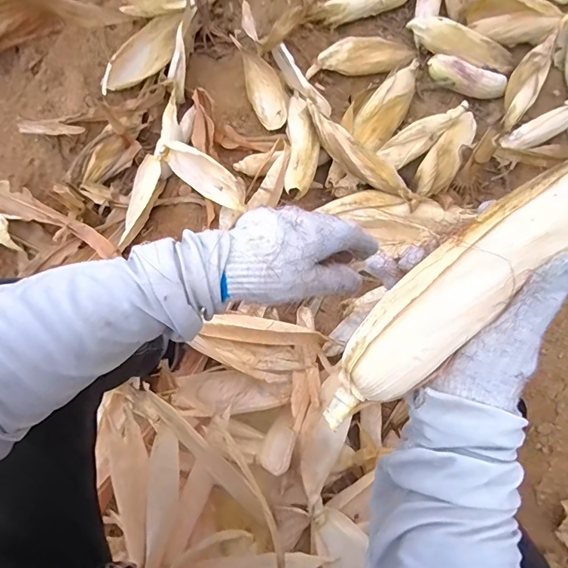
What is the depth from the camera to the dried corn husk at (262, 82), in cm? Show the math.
Opposite edges: (232, 35), (273, 130)
True span across the line of sight ≈ 23.0 cm
Span in pixels = √((273 - 232)² + (130 - 35)²) = 103 px
Focal length ≈ 420 px
Distance = focal length · true span / span in pixels = 420 · 23.0 / 103 = 93.8 cm
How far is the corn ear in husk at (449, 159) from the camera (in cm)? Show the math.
Opposite edges: (471, 111), (419, 194)
True span across the line of sight ≈ 19.7 cm
Span in pixels = √((471 - 419)² + (194 - 111)²) = 98 px
Distance = focal length · true span / span in pixels = 420 · 19.7 / 98 = 84.4 cm
